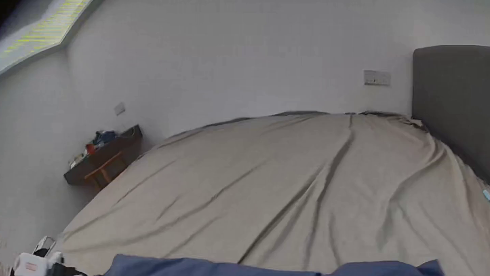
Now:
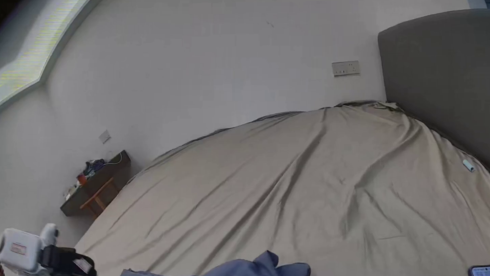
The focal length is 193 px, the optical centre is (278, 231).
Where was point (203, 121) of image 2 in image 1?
[224, 106]
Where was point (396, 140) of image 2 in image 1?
[423, 159]
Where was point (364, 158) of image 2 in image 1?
[394, 172]
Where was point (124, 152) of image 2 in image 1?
[137, 126]
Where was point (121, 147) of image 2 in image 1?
[135, 121]
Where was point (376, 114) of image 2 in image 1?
[402, 129]
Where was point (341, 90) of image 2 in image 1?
[368, 98]
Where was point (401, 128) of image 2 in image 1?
[427, 148]
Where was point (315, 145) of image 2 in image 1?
[345, 150]
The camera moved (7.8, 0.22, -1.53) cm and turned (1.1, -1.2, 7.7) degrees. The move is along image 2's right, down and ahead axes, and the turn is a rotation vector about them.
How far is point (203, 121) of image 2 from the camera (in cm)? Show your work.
In image 1: (224, 106)
Lens distortion: too large to triangulate
Depth ≈ 123.9 cm
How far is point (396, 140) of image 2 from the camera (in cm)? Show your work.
In image 1: (423, 159)
Lens distortion: too large to triangulate
Depth ≈ 54.2 cm
